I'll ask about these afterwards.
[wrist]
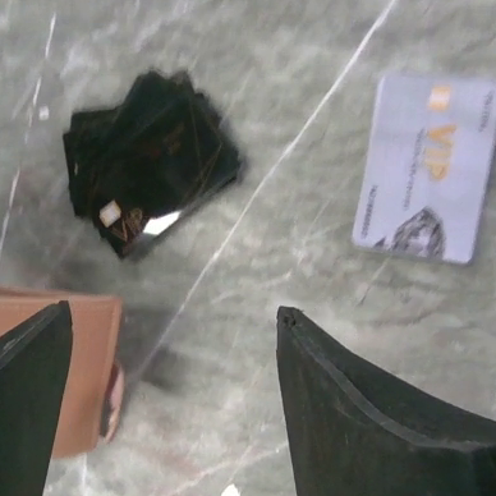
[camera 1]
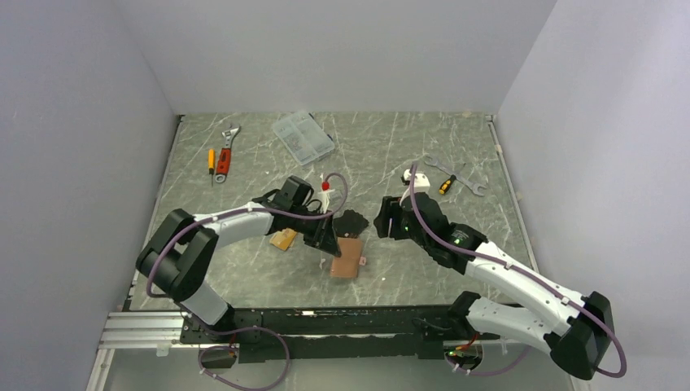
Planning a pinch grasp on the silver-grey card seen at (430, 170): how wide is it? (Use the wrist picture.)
2.2in
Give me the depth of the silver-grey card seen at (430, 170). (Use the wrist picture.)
10.3in
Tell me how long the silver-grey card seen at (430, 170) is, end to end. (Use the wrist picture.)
3.5in
